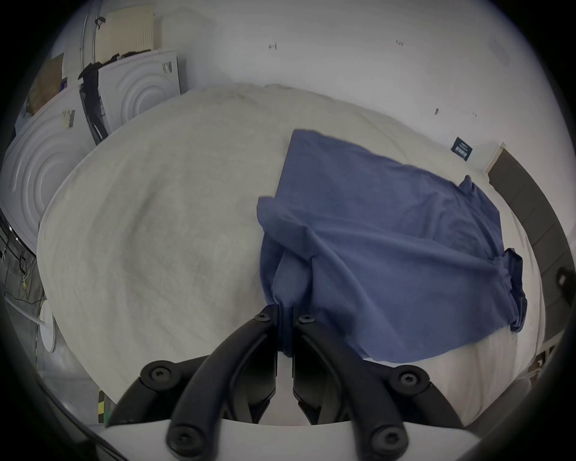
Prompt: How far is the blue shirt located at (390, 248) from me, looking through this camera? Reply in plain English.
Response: The blue shirt located at (390, 248) has a depth from the camera of 0.167 metres.

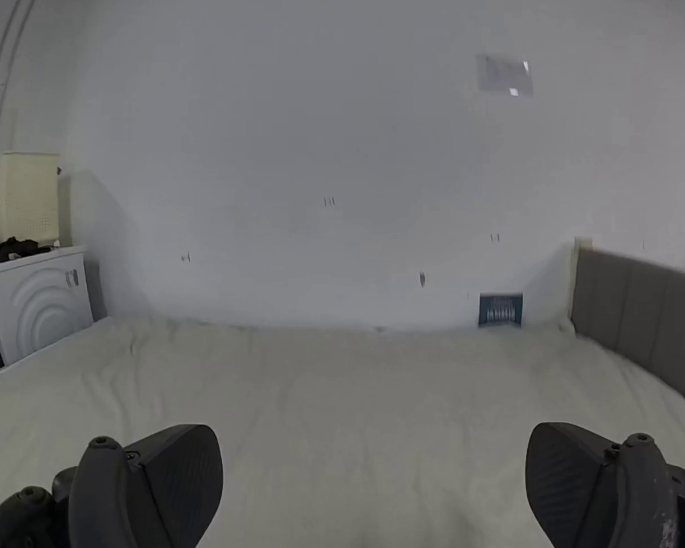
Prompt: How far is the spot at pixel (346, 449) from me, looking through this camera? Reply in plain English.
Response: The spot at pixel (346, 449) has a depth from the camera of 0.507 metres.

